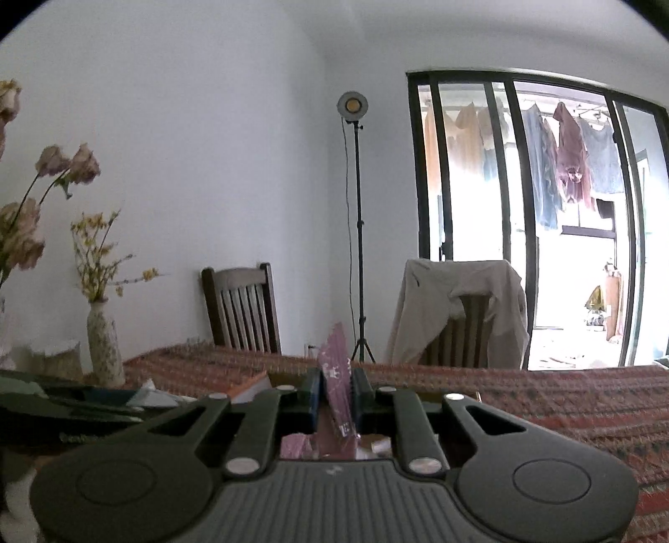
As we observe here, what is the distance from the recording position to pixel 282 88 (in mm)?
1367

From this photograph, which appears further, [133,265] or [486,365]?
[486,365]

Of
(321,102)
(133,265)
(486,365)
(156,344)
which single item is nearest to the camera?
(133,265)

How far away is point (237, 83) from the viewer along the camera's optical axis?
103.2 centimetres

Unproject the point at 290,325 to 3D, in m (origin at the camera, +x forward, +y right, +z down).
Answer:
(1.588, -0.231, 0.122)

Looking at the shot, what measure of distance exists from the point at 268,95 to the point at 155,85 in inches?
28.13

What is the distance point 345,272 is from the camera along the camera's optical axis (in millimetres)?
2026

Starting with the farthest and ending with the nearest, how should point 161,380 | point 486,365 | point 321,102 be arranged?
point 321,102 > point 486,365 > point 161,380

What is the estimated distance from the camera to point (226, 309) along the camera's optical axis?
1057 millimetres

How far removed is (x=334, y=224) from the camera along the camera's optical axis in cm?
201.1

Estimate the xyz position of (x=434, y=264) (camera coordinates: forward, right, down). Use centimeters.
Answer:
(116.9, 38.6, -14.6)

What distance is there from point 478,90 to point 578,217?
2.147 metres

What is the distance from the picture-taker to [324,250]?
1.972 meters

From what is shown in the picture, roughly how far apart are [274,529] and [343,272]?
6.578 ft

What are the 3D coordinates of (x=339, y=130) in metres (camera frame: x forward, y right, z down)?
(1.903, 0.027, -1.176)

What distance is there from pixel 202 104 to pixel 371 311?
1.532m

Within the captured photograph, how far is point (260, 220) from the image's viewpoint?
1.302m

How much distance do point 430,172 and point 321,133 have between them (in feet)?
2.540

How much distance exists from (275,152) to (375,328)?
1.220 m

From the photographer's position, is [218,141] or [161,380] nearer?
[161,380]

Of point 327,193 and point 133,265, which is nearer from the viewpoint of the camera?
point 133,265

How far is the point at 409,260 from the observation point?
1.214 metres

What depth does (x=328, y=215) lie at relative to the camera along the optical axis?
2017 mm
